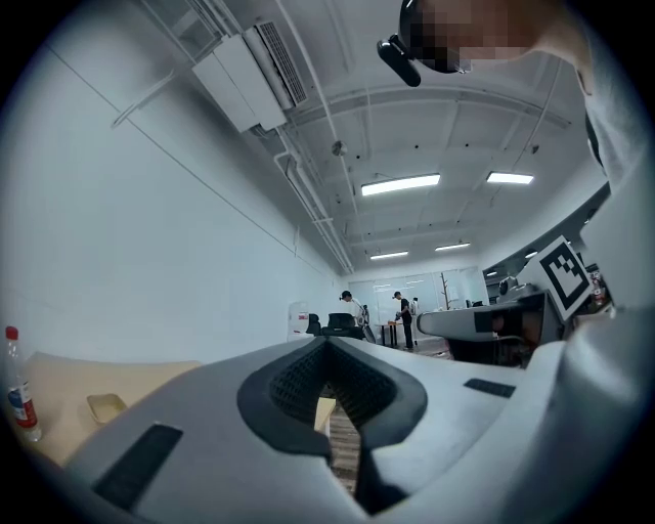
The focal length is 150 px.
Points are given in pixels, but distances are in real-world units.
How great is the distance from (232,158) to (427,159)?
3.25 meters

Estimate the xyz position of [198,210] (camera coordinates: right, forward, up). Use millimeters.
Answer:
(-1026, 999, 413)

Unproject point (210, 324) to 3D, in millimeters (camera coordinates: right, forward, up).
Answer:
(-912, 1004, -498)

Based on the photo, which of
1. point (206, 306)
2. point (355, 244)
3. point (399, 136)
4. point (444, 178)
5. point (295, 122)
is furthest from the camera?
point (355, 244)

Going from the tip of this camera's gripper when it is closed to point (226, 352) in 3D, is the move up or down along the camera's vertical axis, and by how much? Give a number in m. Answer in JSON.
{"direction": "down", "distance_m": 0.726}

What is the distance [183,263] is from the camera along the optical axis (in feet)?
2.86

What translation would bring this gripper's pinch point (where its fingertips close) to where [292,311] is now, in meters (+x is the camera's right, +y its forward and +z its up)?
(-0.506, 2.062, -0.674)

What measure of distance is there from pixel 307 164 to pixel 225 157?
3.693ft

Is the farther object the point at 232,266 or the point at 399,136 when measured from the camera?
the point at 399,136

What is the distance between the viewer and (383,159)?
97.00 inches

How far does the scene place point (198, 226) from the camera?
3.288ft

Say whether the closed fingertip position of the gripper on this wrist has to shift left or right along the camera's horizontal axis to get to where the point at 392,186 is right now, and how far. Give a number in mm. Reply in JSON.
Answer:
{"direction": "right", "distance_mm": 958}

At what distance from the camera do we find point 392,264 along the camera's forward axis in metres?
5.45

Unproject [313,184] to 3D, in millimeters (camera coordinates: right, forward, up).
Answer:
(-195, 2233, 1187)

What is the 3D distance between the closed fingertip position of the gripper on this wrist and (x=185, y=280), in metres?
1.26

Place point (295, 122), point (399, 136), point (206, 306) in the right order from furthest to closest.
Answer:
point (399, 136), point (295, 122), point (206, 306)

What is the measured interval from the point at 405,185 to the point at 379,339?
4662mm

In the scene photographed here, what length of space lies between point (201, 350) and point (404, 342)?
5269 mm

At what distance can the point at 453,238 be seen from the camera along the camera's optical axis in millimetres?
5059

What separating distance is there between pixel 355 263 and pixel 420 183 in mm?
4062

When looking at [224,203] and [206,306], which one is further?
[224,203]

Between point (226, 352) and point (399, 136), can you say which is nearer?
point (226, 352)

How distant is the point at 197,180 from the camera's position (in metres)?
0.97

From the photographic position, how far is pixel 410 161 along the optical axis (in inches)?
96.66

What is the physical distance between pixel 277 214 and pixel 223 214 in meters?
1.01

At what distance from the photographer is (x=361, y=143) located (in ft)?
7.17

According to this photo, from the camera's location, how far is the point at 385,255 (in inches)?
196.11
